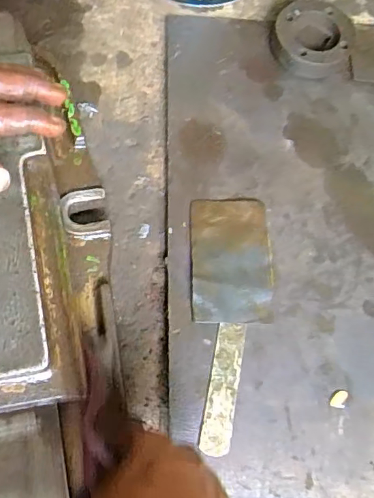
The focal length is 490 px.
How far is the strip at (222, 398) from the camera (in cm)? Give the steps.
Opposite edges: (234, 323), (211, 457)
Physical size ≈ 11.2 cm
Apparent size = √((234 − 211)² + (457 − 323)²) = 136 px
Depth = focal length × physical size / apparent size = 490 × 11.2 / 136 = 40.4 cm
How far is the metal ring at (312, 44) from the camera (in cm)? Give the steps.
Opposite edges: (270, 37), (354, 37)
Physical size ≈ 8.6 cm
Apparent size = 354 − 270 = 84 px
Depth = focal length × physical size / apparent size = 490 × 8.6 / 84 = 50.2 cm
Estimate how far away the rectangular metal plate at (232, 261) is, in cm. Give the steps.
Opposite edges: (233, 198), (233, 323)
Physical size ≈ 11.2 cm
Apparent size = 323 − 198 = 125 px
Depth = focal length × physical size / apparent size = 490 × 11.2 / 125 = 43.9 cm
